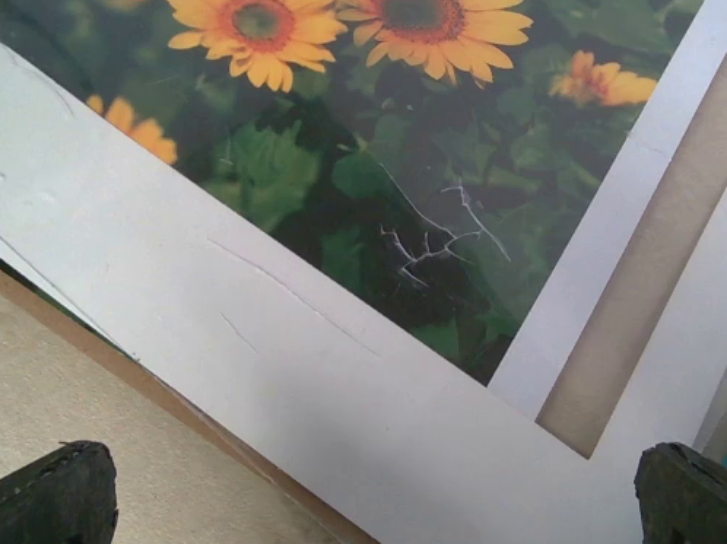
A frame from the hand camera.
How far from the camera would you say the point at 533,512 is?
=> 6.2 inches
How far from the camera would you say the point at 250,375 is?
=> 6.4 inches
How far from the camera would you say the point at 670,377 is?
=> 6.8 inches
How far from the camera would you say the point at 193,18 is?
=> 7.9 inches
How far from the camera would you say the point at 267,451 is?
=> 6.2 inches
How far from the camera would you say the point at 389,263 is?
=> 7.1 inches
